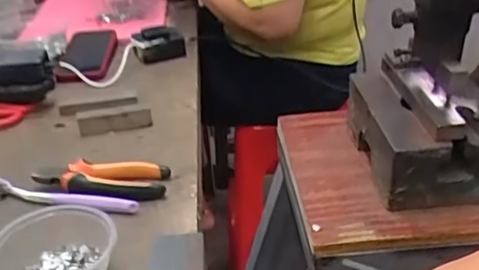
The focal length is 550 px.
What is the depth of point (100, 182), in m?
0.606
